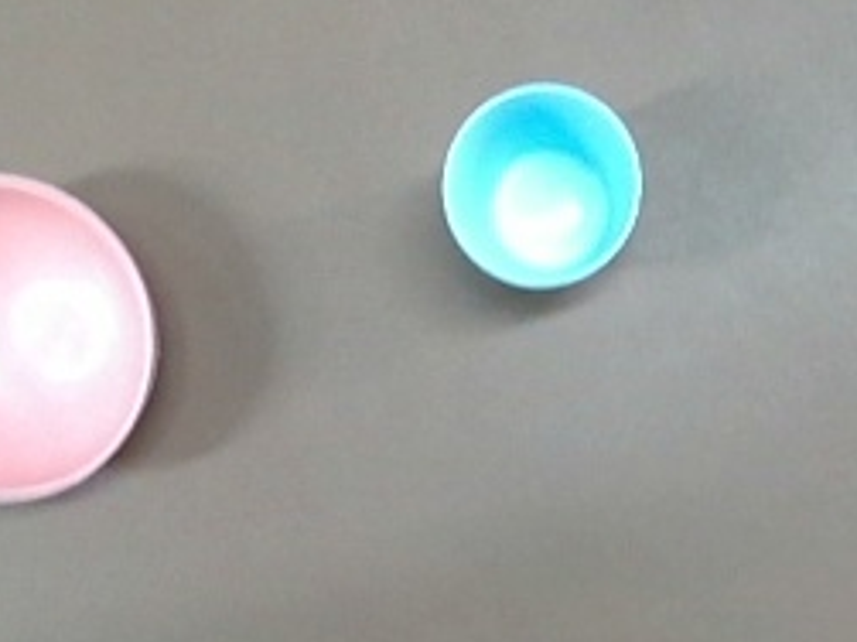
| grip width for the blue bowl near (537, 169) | 8 centimetres |
